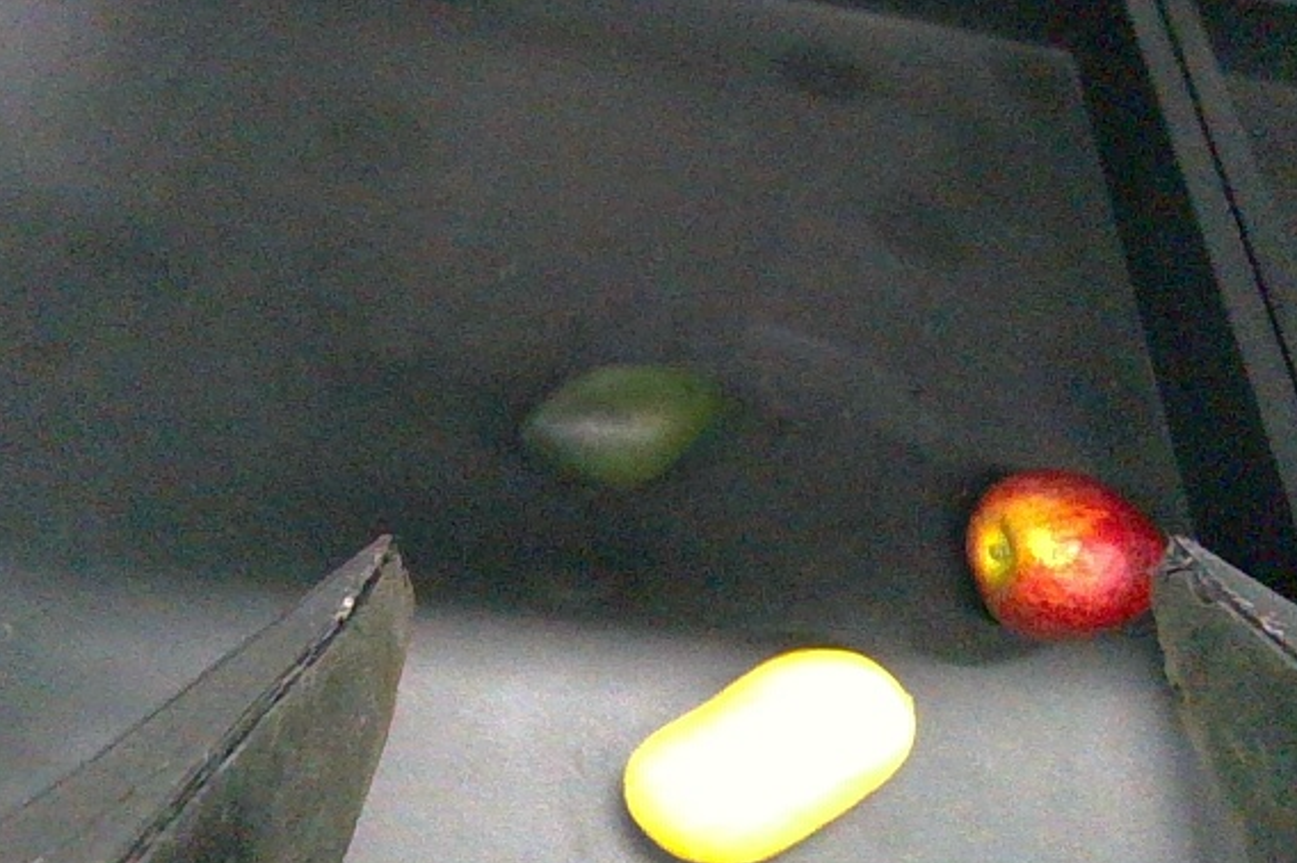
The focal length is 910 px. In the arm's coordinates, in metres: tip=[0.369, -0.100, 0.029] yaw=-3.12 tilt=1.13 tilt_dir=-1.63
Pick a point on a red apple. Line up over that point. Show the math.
Red apple: at (1062, 555)
Going straight down, the gripper lands at: (569, 855)
Error right in the image ≈ 0.192 m
Error up in the image ≈ 0.112 m
Image right, in the arm's axes = (cos(yaw), sin(yaw)) = (cos(-3.12), sin(-3.12)) = (-1.000, -0.022)
Image up, in the arm's axes = (-sin(yaw), cos(yaw)) = (0.022, -1.000)
Move = error right × image right + error up × image up = 0.192 × (-1.000, -0.022) + 0.112 × (0.022, -1.000) = (-0.190, -0.116) m
Target = tip + move = (0.369, -0.100) + (-0.190, -0.116) = (0.179, -0.216) m
Length of the move = √((-0.190)² + (-0.116)²) = 0.223 m
Lined up before the move (within 0.02 m)? 0.223 ≥ 0.02, so no
